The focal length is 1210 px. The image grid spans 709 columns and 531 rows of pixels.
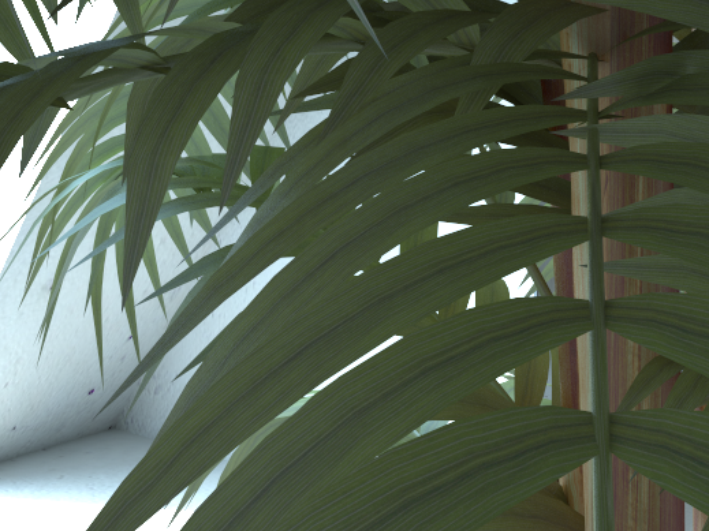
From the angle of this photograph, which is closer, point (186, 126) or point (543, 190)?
point (186, 126)

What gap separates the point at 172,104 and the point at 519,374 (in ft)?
0.64

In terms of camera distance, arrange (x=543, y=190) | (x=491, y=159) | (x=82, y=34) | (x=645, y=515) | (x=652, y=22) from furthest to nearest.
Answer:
(x=82, y=34) > (x=543, y=190) > (x=645, y=515) > (x=652, y=22) > (x=491, y=159)

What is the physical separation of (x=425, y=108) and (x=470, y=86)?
1cm

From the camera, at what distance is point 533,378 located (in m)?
0.43

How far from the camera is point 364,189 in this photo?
22cm

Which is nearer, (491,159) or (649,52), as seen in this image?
(491,159)

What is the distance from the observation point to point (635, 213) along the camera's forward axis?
21cm

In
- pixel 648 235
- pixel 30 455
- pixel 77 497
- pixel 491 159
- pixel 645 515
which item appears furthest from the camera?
pixel 30 455

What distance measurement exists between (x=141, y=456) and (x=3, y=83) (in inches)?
84.7

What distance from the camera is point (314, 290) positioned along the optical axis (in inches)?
7.9

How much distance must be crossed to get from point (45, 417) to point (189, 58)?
2.17 metres

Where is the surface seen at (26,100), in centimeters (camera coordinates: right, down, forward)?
(-7, -4, 27)

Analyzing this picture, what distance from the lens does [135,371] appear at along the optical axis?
0.22m

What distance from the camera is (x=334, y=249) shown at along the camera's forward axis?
21cm

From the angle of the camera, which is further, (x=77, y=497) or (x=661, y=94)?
(x=77, y=497)

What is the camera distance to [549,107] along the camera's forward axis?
251mm

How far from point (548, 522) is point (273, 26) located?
0.18 metres

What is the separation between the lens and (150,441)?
2466 mm

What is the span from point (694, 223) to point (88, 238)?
1.91 meters

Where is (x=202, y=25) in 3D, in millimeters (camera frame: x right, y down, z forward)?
(-37, -59, 297)

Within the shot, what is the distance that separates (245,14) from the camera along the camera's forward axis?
1.07 feet

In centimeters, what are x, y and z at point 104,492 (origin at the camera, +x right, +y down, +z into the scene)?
(-43, 39, 220)
